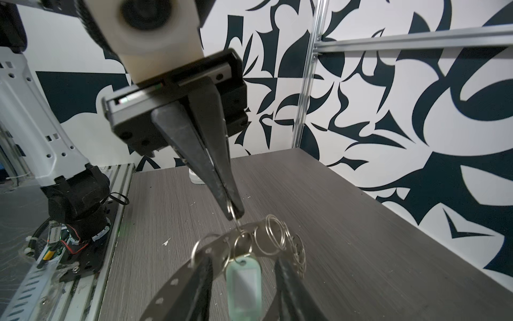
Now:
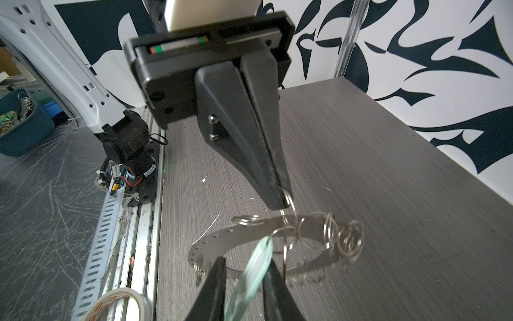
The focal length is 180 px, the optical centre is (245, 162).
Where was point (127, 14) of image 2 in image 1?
[109, 86]
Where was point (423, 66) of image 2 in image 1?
[355, 140]
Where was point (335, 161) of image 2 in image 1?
[302, 218]
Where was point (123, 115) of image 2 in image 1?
[83, 168]
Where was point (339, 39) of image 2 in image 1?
[292, 120]
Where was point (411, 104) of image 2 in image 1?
[354, 169]
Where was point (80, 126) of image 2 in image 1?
[20, 186]
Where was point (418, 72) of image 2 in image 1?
[353, 145]
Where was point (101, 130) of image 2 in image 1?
[52, 182]
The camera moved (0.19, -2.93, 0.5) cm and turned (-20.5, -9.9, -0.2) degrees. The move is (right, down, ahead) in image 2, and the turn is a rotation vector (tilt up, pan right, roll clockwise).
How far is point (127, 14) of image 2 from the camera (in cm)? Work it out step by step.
Match in image 1: (109, 86)
Lens distortion: small, but non-square pixels can throw off triangulation
Depth by eye ≈ 49.7 cm
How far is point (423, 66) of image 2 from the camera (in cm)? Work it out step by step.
Match in image 1: (355, 140)
Lens distortion: small, but non-square pixels can throw off triangulation
Depth by eye ≈ 49.2 cm
